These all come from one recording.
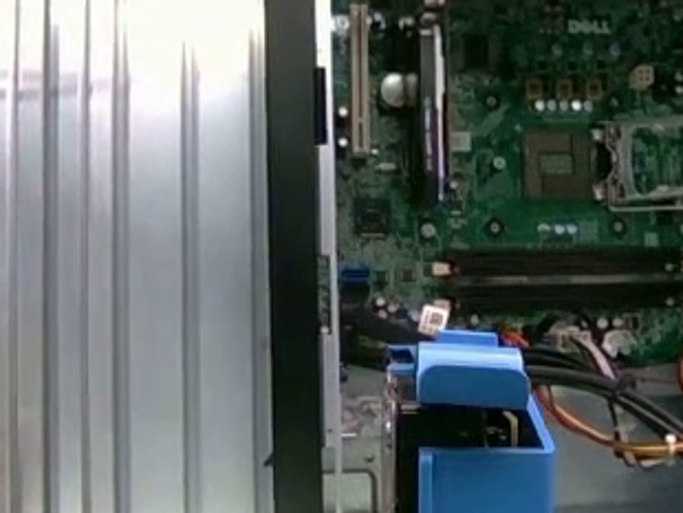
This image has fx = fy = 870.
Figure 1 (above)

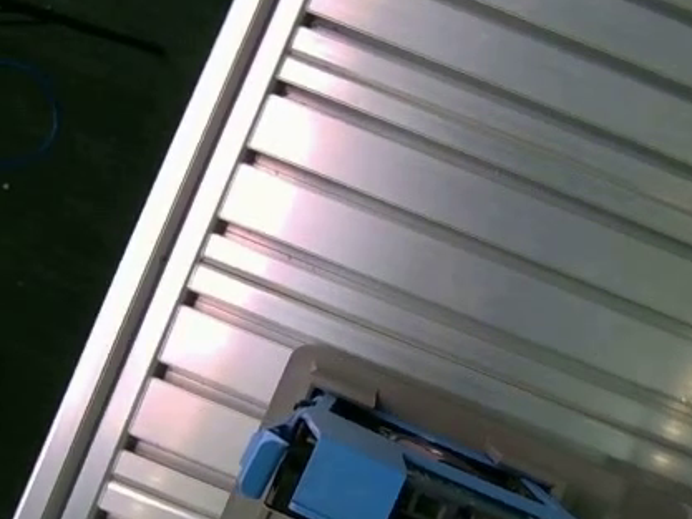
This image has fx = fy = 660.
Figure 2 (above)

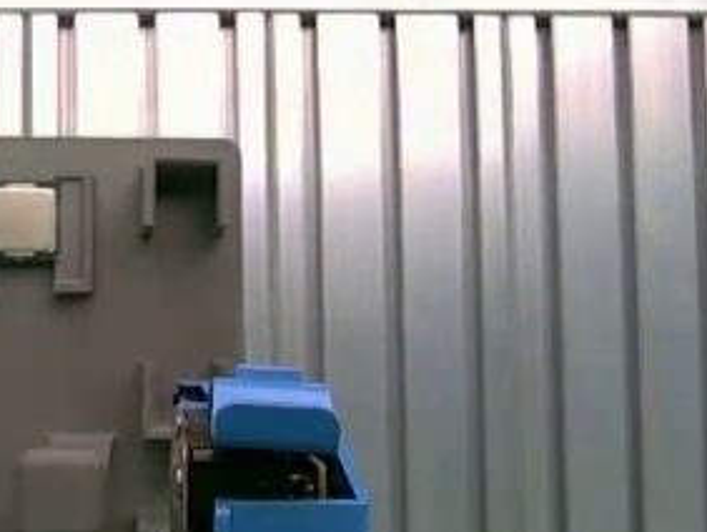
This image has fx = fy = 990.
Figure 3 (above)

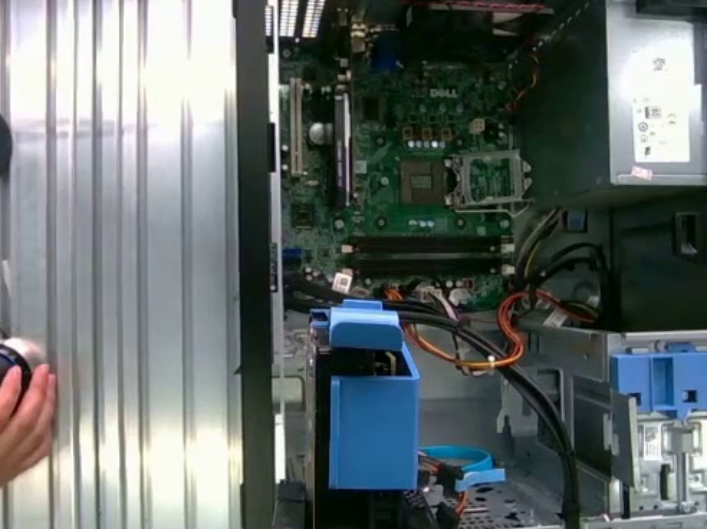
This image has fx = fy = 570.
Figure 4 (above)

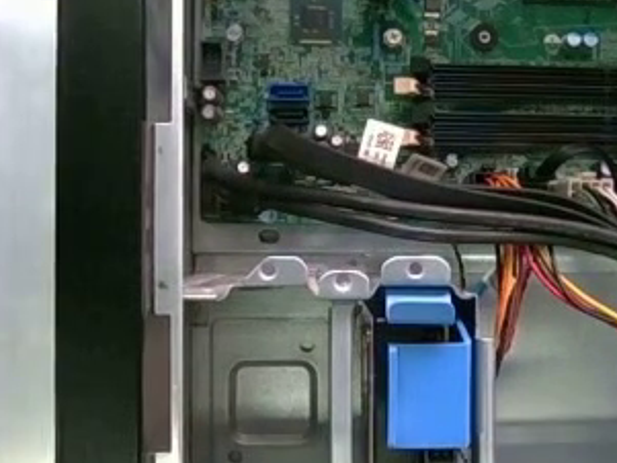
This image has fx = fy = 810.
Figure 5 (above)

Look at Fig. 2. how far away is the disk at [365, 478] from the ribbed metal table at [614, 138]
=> 246 mm.
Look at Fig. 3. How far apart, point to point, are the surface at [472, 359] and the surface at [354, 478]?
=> 369 mm.
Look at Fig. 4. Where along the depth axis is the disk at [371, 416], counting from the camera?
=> 130 mm.
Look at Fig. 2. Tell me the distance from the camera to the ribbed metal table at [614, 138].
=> 338 mm.
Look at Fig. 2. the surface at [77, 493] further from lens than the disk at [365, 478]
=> Yes.
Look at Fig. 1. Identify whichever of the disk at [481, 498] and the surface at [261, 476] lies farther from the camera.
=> The surface at [261, 476].
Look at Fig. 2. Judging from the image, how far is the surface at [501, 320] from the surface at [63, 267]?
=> 1020 mm.
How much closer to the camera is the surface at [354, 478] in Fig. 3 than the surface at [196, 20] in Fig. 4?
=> 387 mm.
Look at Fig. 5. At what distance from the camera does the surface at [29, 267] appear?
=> 361 mm.
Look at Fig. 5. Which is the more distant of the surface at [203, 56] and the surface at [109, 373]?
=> The surface at [203, 56].
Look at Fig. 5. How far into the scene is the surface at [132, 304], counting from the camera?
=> 186 mm.
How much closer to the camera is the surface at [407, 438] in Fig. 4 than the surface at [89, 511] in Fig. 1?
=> 371 mm.
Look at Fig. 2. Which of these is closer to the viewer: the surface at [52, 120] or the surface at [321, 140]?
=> The surface at [321, 140].
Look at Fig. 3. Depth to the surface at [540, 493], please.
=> 500 mm.
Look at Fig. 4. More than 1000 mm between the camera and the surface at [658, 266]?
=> No.
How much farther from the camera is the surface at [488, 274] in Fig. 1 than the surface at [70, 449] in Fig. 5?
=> 315 mm.
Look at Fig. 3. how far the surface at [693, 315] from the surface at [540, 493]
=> 118 mm.
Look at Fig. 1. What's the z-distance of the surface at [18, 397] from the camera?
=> 504 mm.
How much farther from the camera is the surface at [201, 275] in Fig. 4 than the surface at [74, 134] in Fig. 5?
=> 322 mm.
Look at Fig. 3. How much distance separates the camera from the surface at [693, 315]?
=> 523 mm.
